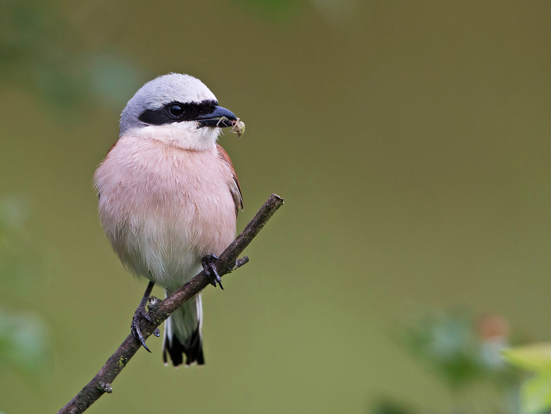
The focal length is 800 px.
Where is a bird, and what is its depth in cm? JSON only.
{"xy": [171, 199], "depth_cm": 32.0}
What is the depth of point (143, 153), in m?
0.33
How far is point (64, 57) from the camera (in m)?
0.34
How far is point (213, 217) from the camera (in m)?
0.33
